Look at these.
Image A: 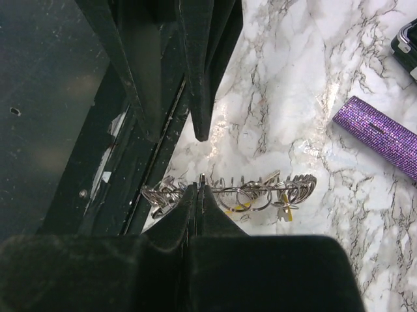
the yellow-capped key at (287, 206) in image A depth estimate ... 12 inches
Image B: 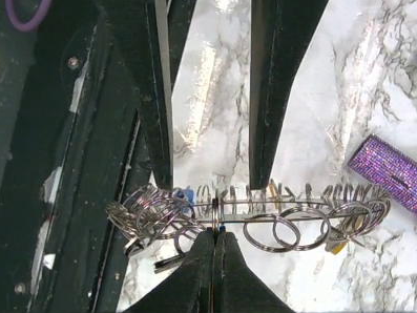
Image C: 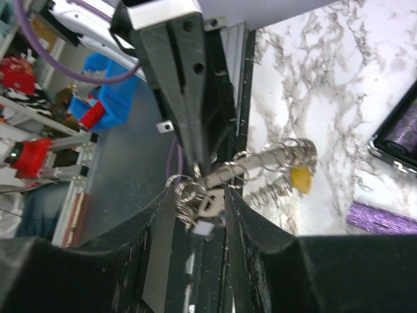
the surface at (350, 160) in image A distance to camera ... 12 inches
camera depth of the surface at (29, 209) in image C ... 37 inches
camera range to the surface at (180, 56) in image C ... 8 inches
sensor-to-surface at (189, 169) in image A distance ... 14 inches
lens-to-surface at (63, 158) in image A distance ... 15 inches
